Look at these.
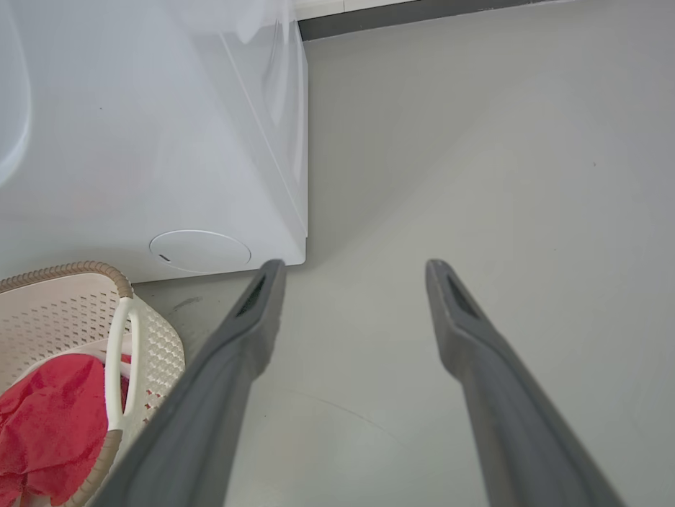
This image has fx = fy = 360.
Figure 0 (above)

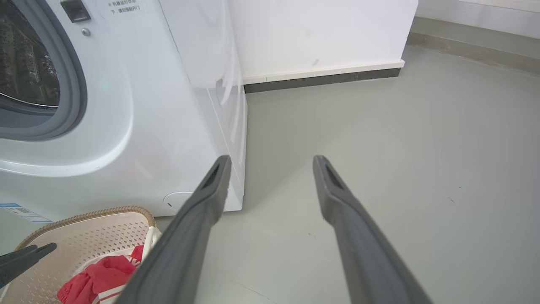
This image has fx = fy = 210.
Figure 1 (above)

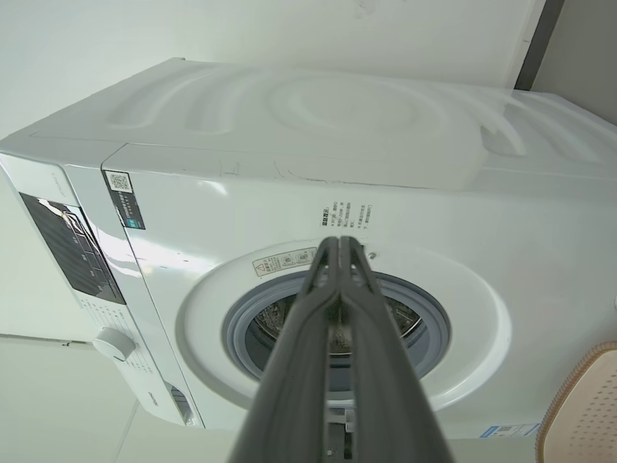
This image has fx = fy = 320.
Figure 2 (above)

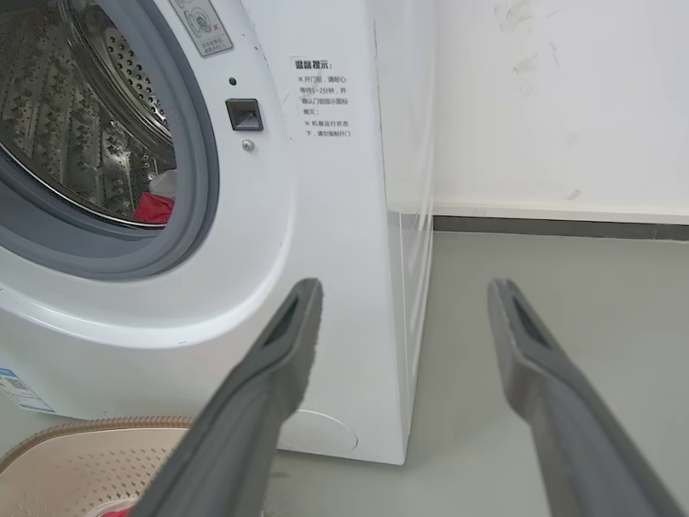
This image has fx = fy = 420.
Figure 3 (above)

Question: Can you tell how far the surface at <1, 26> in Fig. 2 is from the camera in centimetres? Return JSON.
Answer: {"estimate_cm": 75.5}

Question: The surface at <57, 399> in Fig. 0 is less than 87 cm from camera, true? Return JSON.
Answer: {"estimate": true}

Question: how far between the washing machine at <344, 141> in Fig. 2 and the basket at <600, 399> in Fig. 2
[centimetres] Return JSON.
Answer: {"estimate_cm": 52.3}

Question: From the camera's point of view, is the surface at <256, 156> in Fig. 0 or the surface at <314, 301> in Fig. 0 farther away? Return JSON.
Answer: {"estimate": "surface at <314, 301> in Fig. 0"}

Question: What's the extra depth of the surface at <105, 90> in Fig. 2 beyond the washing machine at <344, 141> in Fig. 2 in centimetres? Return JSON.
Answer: {"estimate_cm": 8.4}

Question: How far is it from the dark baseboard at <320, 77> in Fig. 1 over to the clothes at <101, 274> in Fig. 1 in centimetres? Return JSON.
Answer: {"estimate_cm": 92.3}

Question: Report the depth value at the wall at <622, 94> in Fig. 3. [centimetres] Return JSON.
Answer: {"estimate_cm": 72.3}

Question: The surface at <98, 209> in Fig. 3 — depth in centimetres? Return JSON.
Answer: {"estimate_cm": 53.8}

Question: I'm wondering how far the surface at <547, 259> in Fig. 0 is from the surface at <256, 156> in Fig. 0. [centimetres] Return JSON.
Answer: {"estimate_cm": 37.9}

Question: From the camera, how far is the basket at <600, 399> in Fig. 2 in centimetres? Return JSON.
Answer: {"estimate_cm": 41.7}

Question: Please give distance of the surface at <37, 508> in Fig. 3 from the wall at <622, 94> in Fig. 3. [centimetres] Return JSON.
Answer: {"estimate_cm": 107.4}

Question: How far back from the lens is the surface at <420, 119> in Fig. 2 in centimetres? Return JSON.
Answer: {"estimate_cm": 45.4}

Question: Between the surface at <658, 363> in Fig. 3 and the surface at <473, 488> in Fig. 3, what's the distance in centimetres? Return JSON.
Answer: {"estimate_cm": 37.8}

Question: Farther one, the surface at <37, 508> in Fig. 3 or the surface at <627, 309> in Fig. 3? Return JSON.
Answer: {"estimate": "surface at <627, 309> in Fig. 3"}

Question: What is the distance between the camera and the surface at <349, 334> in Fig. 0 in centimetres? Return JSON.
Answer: {"estimate_cm": 44.8}

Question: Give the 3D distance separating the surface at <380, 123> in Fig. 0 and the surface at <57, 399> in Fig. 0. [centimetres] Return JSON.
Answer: {"estimate_cm": 58.9}

